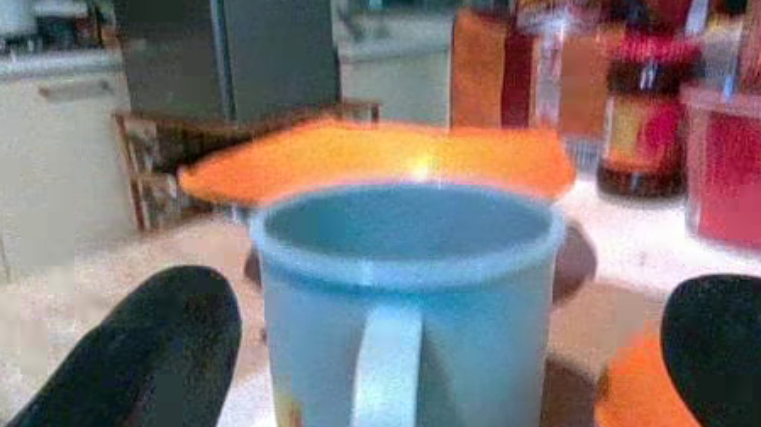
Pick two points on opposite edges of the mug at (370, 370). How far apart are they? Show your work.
Physical size ≈ 7.1 cm
Endpoints: (272, 370), (543, 370)
Size in pixels = 543 − 272 = 271 px
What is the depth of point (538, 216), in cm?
19.5
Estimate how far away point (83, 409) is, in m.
0.065
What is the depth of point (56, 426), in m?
0.064
